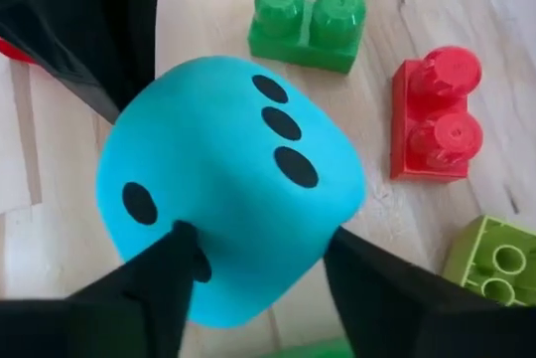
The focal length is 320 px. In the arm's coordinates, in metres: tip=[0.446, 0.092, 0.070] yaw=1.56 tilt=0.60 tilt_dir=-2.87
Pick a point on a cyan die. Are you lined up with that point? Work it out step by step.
Cyan die: pixel (229, 184)
Going straight down, the gripper lands at: (261, 235)
Offset right in the image ≈ -0.006 m
Offset up in the image ≈ 0.013 m
Image right, in the arm's axes = (cos(yaw), sin(yaw)) = (cos(1.56), sin(1.56)) = (0.011, 1.000)
Image up, in the arm's axes = (-sin(yaw), cos(yaw)) = (-1.000, 0.011)
Move = offset right × image right + offset up × image up = -0.006 × (0.011, 1.000) + 0.013 × (-1.000, 0.011) = (-0.013, -0.006) m
Goal = tip + move = (0.446, 0.092) + (-0.013, -0.006) = (0.433, 0.086) m
Distance to move = √((-0.013)² + (-0.006)²) = 0.014 m
Lined up (within 0.02 m)? 0.014 < 0.02, so yes
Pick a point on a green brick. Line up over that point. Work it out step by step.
Green brick: pixel (304, 35)
Going straight down, the gripper lands at: (261, 235)
Offset right in the image ≈ 0.022 m
Offset up in the image ≈ 0.114 m
Image right, in the arm's axes = (cos(yaw), sin(yaw)) = (cos(1.56), sin(1.56)) = (0.011, 1.000)
Image up, in the arm's axes = (-sin(yaw), cos(yaw)) = (-1.000, 0.011)
Move = offset right × image right + offset up × image up = 0.022 × (0.011, 1.000) + 0.114 × (-1.000, 0.011) = (-0.114, 0.023) m
Goal = tip + move = (0.446, 0.092) + (-0.114, 0.023) = (0.332, 0.115) m
Distance to move = √((-0.114)² + 0.023²) = 0.116 m
Already lined up (within 0.02 m)? 0.116 ≥ 0.02, so no
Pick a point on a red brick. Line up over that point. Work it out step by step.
Red brick: pixel (433, 119)
Going straight down, the gripper lands at: (261, 235)
Offset right in the image ≈ 0.077 m
Offset up in the image ≈ 0.054 m
Image right, in the arm's axes = (cos(yaw), sin(yaw)) = (cos(1.56), sin(1.56)) = (0.011, 1.000)
Image up, in the arm's axes = (-sin(yaw), cos(yaw)) = (-1.000, 0.011)
Move = offset right × image right + offset up × image up = 0.077 × (0.011, 1.000) + 0.054 × (-1.000, 0.011) = (-0.053, 0.078) m
Goal = tip + move = (0.446, 0.092) + (-0.053, 0.078) = (0.393, 0.170) m
Distance to move = √((-0.053)² + 0.078²) = 0.094 m
Already lined up (within 0.02 m)? 0.094 ≥ 0.02, so no
